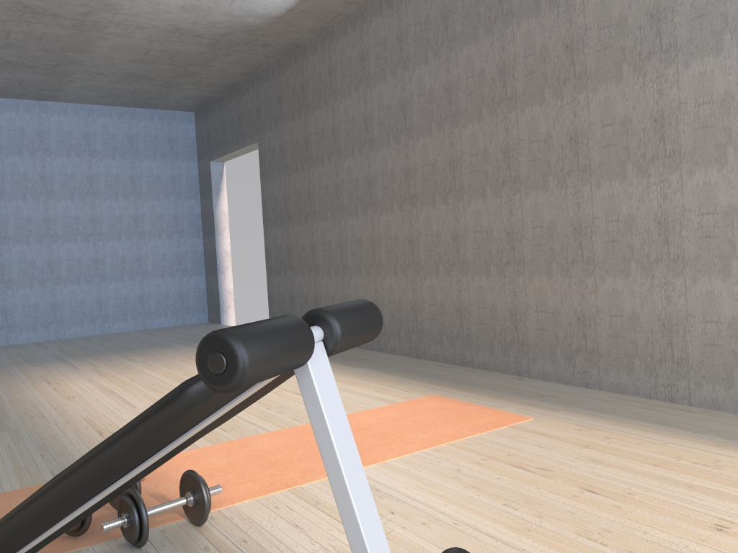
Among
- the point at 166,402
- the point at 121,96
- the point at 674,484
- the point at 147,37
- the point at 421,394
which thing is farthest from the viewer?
the point at 121,96

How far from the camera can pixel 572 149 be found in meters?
3.52

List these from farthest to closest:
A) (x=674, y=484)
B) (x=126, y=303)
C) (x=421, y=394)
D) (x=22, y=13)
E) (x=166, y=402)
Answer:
1. (x=126, y=303)
2. (x=22, y=13)
3. (x=421, y=394)
4. (x=674, y=484)
5. (x=166, y=402)

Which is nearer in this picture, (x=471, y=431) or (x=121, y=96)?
(x=471, y=431)

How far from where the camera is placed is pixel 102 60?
6044 mm

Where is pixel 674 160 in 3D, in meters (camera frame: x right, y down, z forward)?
(1.46, -0.55, 3.04)

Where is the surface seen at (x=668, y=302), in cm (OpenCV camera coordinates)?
(146, 13, 312)

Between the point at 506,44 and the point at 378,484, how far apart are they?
2777 mm

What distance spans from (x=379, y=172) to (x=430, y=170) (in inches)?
24.7

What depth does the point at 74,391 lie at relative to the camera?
4304 mm

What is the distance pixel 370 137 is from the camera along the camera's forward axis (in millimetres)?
5107

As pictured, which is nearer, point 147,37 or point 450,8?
point 450,8

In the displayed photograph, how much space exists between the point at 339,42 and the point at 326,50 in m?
0.22

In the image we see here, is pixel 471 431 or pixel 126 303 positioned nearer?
pixel 471 431

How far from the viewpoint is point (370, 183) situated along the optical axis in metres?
5.15

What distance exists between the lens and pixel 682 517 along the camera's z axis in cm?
188

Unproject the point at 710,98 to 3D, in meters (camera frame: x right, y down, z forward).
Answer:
(1.54, -0.80, 2.88)

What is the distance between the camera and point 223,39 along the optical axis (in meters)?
5.66

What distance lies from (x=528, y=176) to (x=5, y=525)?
329cm

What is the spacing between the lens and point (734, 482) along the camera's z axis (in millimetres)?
2113

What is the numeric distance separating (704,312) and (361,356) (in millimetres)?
2658

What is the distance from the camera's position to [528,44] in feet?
12.2

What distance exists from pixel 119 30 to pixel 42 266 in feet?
10.9
